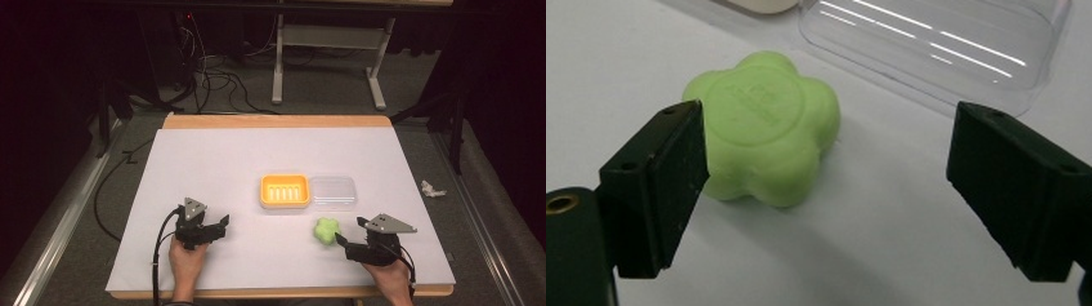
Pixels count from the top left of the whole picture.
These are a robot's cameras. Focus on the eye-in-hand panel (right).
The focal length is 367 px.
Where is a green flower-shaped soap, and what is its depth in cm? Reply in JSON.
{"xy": [765, 127], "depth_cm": 13.1}
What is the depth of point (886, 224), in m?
0.144
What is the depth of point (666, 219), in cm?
7.1
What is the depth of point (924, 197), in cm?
15.0
